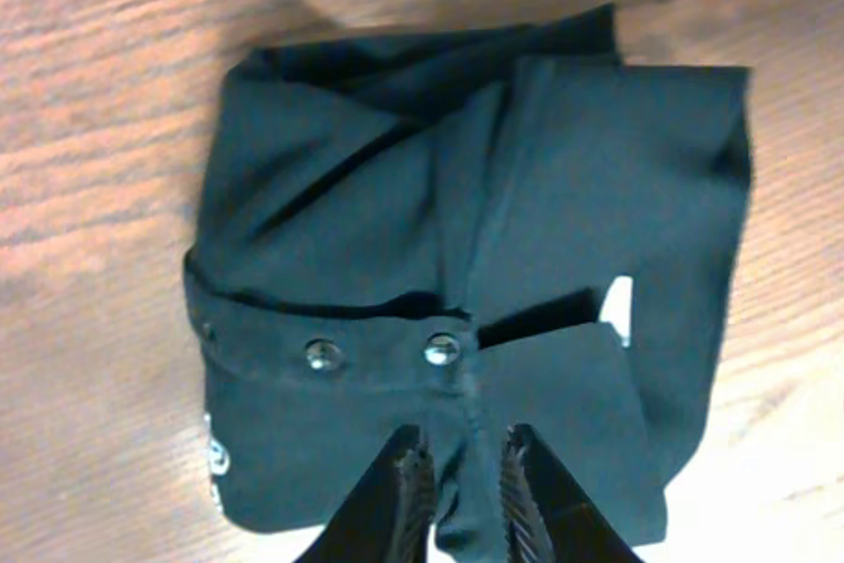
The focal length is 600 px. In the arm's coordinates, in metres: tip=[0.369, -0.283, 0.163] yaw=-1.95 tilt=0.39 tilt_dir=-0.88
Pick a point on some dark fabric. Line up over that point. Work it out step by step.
Dark fabric: pixel (456, 172)
Going straight down, the gripper lands at: (405, 311)
Error right in the image: about 0.017 m
Error up in the image: about 0.044 m
Image right, in the arm's axes = (cos(yaw), sin(yaw)) = (cos(-1.95), sin(-1.95)) = (-0.370, -0.929)
Image up, in the arm's axes = (-sin(yaw), cos(yaw)) = (0.929, -0.370)
Move = error right * image right + error up * image up = 0.017 * (-0.370, -0.929) + 0.044 * (0.929, -0.370) = (0.035, -0.032) m
New position = tip + move = (0.369, -0.283) + (0.035, -0.032) = (0.404, -0.315) m
Distance to move = sqrt(0.035^2 + (-0.032)^2) = 0.047 m
Lined up already (within 0.02 m)? 0.047 >= 0.02, so no
